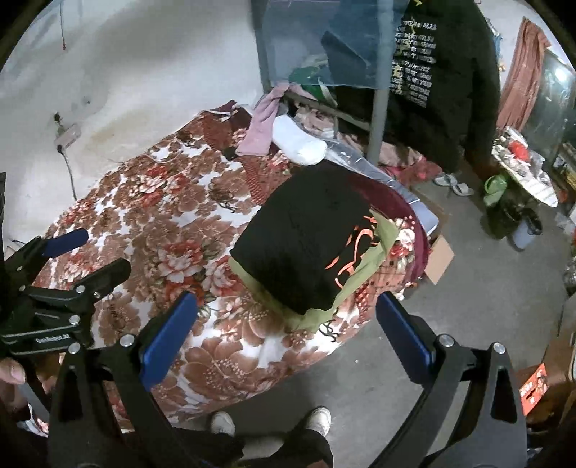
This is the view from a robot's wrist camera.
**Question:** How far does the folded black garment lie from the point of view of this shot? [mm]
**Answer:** about 445 mm

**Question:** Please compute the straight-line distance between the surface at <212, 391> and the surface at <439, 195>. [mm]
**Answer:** about 1897 mm

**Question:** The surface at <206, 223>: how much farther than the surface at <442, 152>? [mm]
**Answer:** about 232 mm

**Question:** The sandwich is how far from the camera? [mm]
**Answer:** can't see any sandwich

